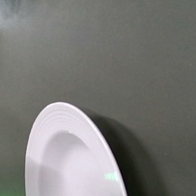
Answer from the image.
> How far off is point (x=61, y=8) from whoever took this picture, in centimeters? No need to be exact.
Somewhere near 41 cm.
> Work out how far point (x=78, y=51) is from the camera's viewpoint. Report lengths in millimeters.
Looks like 380 mm.
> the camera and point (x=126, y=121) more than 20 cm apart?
Yes.
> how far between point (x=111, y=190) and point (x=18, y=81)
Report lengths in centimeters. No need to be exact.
Roughly 30 cm.
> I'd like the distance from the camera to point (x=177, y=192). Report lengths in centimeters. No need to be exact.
Estimated at 26 cm.
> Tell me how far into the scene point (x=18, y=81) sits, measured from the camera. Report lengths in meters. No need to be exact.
That's 0.53 m.
